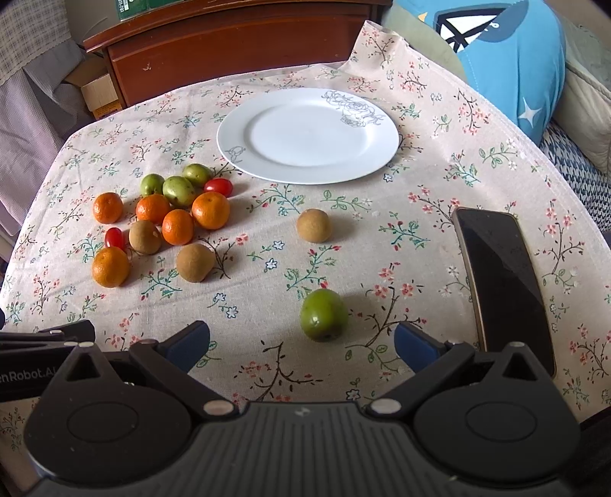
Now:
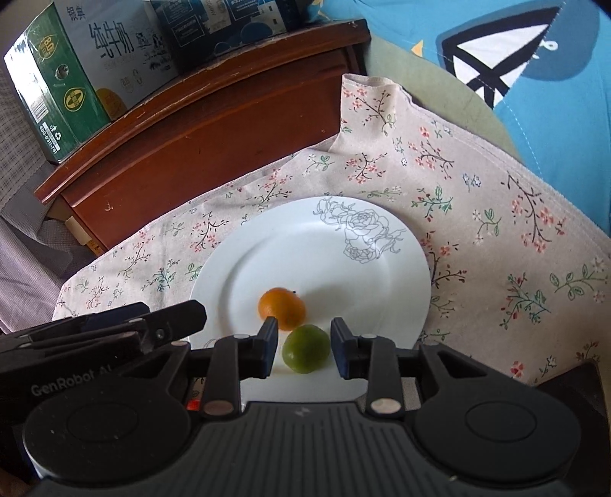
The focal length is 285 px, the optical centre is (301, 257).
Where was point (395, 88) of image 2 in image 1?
[399, 38]
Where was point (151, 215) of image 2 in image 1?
[181, 82]
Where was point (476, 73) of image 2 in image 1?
[452, 35]
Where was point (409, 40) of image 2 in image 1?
[419, 10]
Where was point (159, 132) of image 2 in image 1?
[218, 19]
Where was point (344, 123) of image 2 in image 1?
[354, 53]
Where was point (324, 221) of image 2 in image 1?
[329, 102]
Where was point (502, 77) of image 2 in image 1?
[466, 38]
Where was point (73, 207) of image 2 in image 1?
[113, 62]
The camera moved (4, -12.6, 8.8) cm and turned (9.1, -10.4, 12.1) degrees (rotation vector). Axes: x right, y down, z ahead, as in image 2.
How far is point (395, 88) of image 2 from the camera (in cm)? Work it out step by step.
In image 1: (399, 38)
Lens distortion: too large to triangulate
Estimated depth ≈ 24.9 cm
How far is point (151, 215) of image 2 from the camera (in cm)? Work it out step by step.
In image 1: (181, 82)
Lens distortion: too large to triangulate
Estimated depth ≈ 36.8 cm
